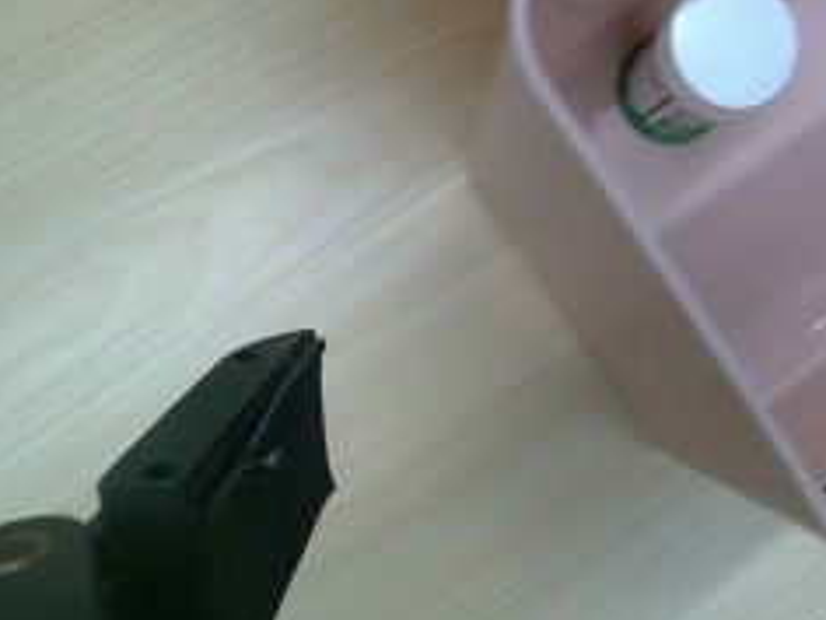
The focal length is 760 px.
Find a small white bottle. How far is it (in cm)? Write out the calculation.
Location: (715, 64)
Edges: (666, 20), (753, 107)
Apparent span = sqrt((753 - 666)**2 + (107 - 20)**2) = 123 px
Actual span ~ 3.6 cm
Distance from the camera = focal length * actual span / apparent span = 760 * 3.6 / 123 = 22.2 cm
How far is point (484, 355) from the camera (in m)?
0.27
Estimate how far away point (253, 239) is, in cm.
25.7
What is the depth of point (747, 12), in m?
0.22
